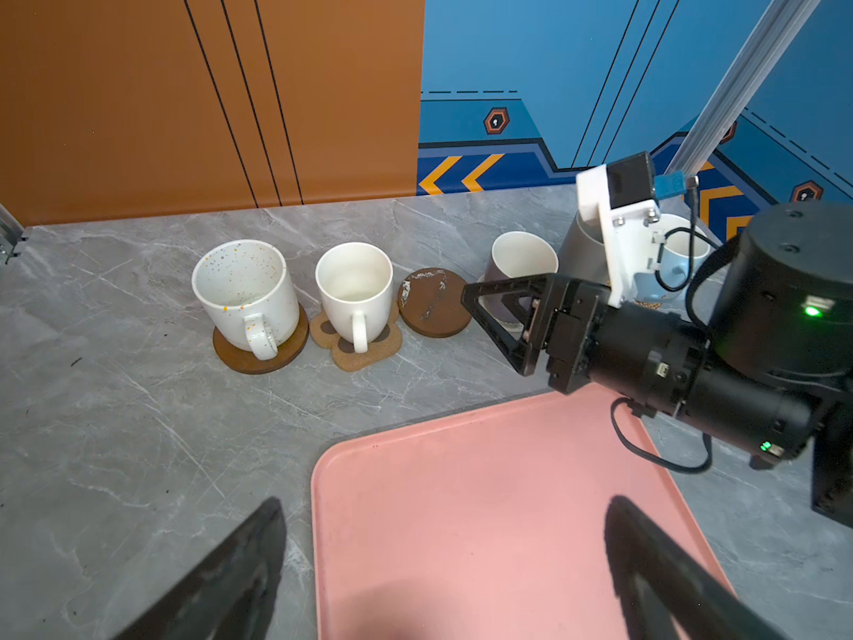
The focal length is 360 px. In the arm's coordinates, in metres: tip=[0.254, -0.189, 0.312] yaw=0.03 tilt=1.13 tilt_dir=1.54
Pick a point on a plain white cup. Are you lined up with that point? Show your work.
Plain white cup: pixel (354, 265)
Going straight down, the gripper lands at: (397, 587)
Gap right in the image ≈ -0.075 m
Gap up in the image ≈ 0.288 m
Image right, in the arm's axes = (cos(yaw), sin(yaw)) = (cos(0.03), sin(0.03)) = (1.000, 0.030)
Image up, in the arm's axes = (-sin(yaw), cos(yaw)) = (-0.030, 1.000)
Move = gap right × image right + gap up × image up = -0.075 × (1.000, 0.030) + 0.288 × (-0.030, 1.000) = (-0.084, 0.286) m
Goal = tip + move = (0.254, -0.189) + (-0.084, 0.286) = (0.170, 0.097) m
Distance to move = √((-0.084)² + 0.286²) = 0.298 m
Lined up (within 0.02 m)? 0.298 ≥ 0.02, so no
